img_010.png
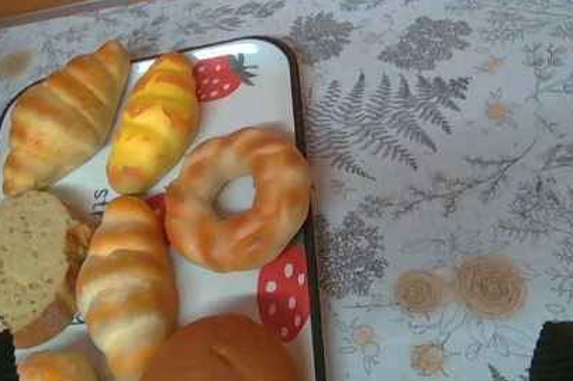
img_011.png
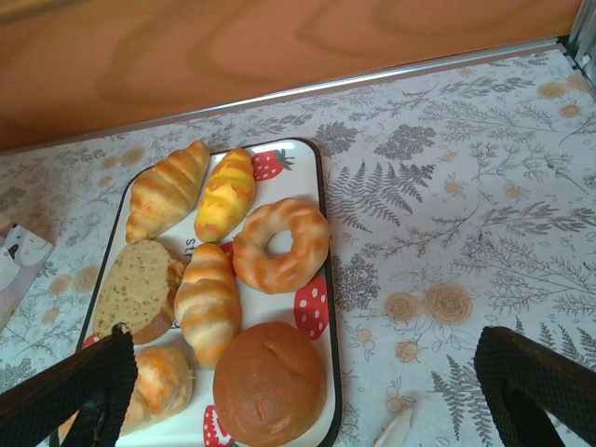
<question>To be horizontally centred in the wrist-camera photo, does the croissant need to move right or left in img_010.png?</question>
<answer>right</answer>
